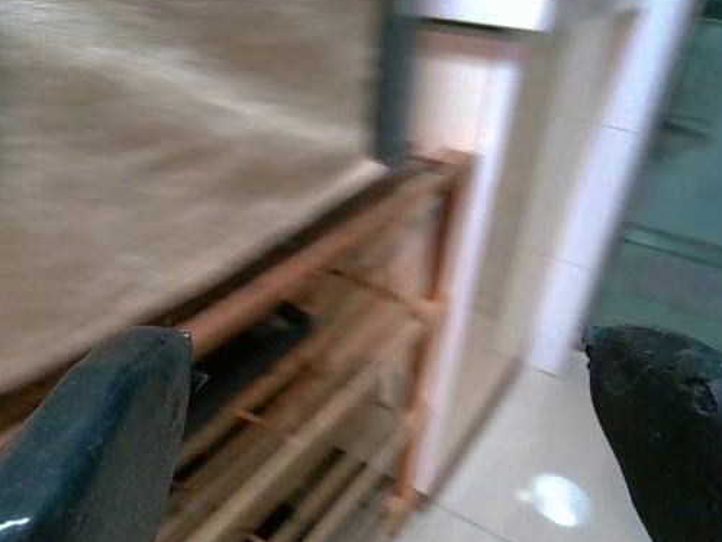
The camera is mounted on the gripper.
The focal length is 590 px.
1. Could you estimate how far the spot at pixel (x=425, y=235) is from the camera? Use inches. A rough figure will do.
27 in
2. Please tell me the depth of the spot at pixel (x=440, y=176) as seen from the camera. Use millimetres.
580 mm
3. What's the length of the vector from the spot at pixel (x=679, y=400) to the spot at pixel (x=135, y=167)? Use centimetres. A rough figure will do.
25 cm
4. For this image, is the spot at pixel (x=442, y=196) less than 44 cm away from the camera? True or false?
False
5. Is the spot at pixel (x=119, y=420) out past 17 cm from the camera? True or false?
False
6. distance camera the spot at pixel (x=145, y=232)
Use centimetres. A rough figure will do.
29 cm
